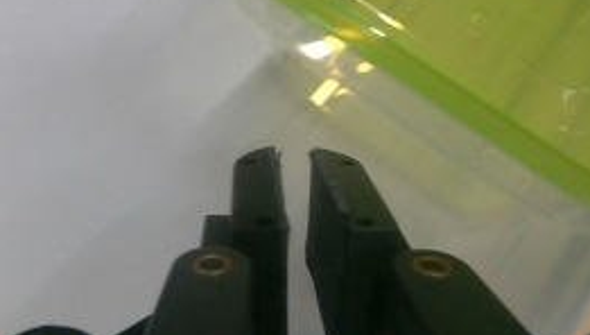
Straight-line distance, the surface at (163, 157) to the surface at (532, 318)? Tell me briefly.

11.2 cm or so.

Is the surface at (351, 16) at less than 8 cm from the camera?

no

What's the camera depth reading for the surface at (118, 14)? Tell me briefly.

It's about 15.9 cm away.

